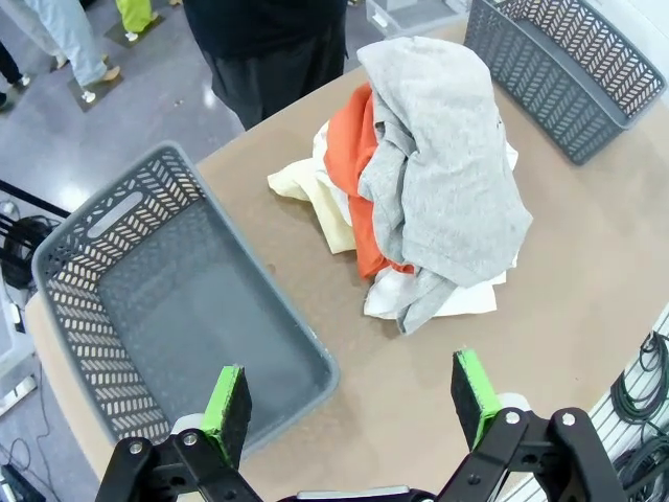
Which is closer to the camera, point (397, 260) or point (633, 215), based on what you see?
point (397, 260)

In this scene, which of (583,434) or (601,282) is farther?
(601,282)

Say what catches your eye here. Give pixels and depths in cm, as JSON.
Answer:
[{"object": "red-orange T-shirt", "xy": [350, 145], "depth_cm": 36.8}]

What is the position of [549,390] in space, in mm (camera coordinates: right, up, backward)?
(272, -174, -397)

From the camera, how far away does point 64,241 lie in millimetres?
354

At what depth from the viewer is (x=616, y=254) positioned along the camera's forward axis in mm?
440

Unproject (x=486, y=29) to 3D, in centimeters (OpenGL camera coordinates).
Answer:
(22.8, 32.8, -45.9)

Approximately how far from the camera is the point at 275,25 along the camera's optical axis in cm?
58.8

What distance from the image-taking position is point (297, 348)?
1.389 ft

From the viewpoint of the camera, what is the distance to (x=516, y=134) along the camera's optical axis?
1.622ft

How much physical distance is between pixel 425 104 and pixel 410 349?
26.7cm

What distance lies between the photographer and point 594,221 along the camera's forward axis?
454 millimetres

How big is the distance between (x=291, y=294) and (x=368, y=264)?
110 mm

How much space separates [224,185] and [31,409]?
1610 millimetres

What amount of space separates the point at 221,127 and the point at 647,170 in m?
1.526

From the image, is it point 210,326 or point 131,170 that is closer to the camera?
point 131,170

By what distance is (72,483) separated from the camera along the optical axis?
1.106 m

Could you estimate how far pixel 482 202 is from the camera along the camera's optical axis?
1.066 feet
